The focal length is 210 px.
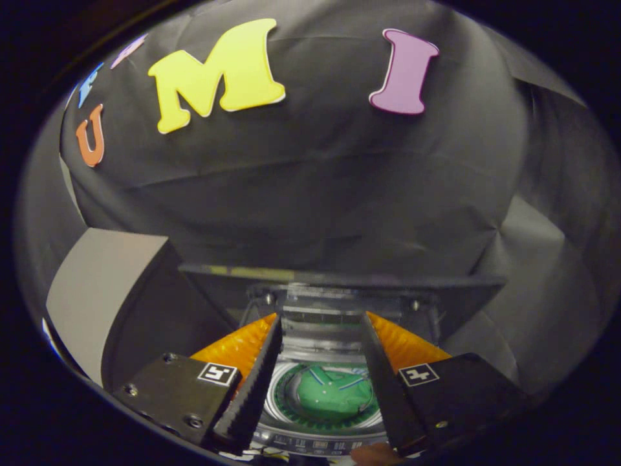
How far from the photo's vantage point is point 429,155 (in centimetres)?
43.7

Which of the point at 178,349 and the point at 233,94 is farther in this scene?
the point at 233,94

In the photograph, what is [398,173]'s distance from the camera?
49.5cm

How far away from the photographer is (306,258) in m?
0.789

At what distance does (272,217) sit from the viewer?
62.8 cm

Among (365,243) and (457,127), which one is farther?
(365,243)

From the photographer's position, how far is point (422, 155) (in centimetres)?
44.6

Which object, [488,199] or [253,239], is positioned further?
[253,239]

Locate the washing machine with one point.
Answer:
(323, 395)

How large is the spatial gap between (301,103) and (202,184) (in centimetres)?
37.4

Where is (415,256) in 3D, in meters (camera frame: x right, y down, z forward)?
(0.369, 0.095, 0.666)

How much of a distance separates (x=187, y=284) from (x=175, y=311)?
5.4 centimetres

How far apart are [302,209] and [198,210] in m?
0.345

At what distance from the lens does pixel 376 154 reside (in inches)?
18.09

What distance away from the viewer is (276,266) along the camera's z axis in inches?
33.00

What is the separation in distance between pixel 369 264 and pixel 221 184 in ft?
1.974

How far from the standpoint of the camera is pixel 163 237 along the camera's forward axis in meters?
0.235

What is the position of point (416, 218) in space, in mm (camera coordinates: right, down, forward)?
(323, -53, 581)
